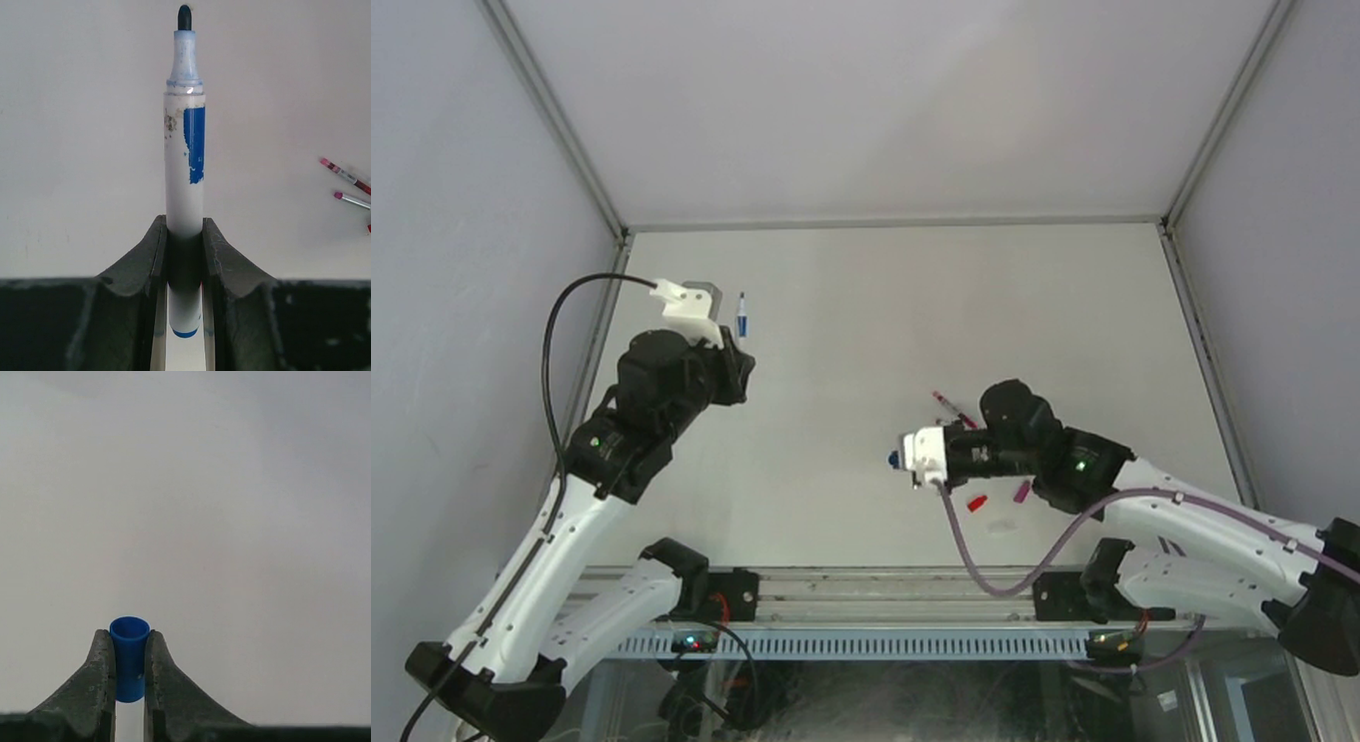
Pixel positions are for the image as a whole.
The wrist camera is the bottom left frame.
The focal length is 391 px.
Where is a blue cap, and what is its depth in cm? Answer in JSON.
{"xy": [129, 655], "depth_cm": 13.5}
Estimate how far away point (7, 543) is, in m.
0.322
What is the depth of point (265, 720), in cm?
39.4
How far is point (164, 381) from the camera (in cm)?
44.0
